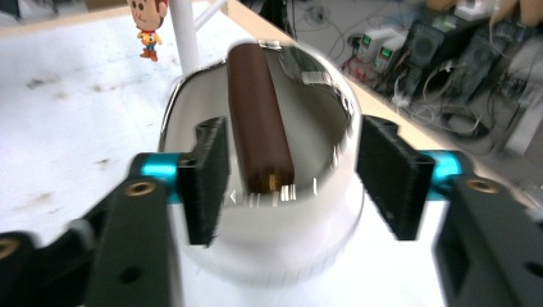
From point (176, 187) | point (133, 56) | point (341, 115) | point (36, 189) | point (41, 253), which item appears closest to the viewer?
point (41, 253)

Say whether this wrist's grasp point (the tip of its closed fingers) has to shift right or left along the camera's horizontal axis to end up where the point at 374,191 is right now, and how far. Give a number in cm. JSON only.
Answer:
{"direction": "right", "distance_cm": 2.8}

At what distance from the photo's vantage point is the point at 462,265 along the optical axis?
0.065 meters

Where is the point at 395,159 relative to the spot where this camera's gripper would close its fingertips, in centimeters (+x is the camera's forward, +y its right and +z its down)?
(-2.8, 2.9, -0.5)

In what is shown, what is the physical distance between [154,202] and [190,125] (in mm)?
142

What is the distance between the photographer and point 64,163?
0.249 m

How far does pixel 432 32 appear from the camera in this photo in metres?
1.215

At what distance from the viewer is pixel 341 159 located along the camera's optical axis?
138 mm

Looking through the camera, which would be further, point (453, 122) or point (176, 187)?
point (453, 122)

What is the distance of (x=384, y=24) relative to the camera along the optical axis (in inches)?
80.93

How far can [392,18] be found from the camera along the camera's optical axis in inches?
84.31

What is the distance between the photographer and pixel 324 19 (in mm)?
2064

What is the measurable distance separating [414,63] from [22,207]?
4.913 feet

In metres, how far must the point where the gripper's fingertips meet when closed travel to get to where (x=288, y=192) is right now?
0.026

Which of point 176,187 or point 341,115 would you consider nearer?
point 176,187

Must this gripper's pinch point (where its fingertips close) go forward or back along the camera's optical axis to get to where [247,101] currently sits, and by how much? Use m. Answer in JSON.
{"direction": "forward", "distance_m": 0.044}

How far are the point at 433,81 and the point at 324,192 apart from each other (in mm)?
1501

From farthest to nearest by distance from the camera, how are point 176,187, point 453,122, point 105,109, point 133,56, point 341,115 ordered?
point 453,122 > point 133,56 > point 105,109 > point 341,115 > point 176,187

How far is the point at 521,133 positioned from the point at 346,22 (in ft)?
4.372

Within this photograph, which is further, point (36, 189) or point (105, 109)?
point (105, 109)

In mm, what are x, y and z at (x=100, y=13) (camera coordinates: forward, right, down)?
(472, -292, -239)

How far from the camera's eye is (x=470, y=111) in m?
1.370

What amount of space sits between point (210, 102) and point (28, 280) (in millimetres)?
167

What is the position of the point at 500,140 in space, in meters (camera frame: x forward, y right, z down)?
(1.266, 1.049, -0.060)

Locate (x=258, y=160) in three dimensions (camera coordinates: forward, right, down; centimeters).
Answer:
(13.8, -0.7, 0.4)

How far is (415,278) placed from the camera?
200mm

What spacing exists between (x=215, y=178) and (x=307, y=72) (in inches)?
4.08
